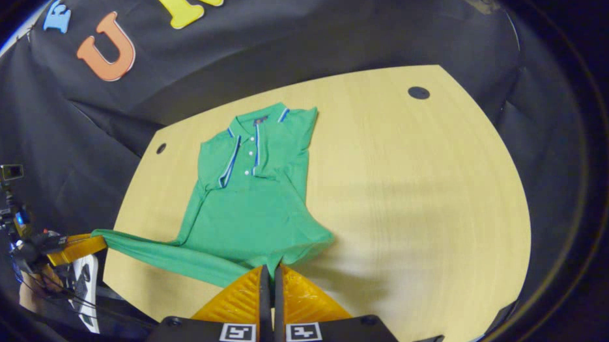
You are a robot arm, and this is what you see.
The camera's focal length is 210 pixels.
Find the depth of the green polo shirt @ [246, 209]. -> 0.378 metres
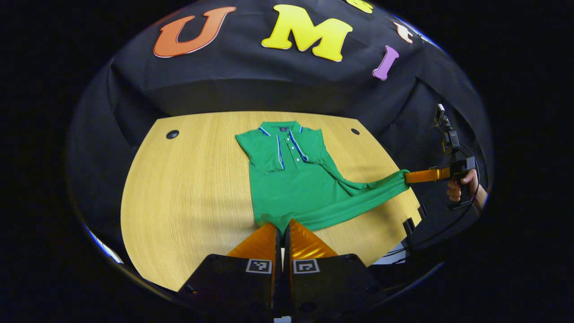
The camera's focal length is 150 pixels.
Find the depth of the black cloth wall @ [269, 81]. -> 0.472 metres
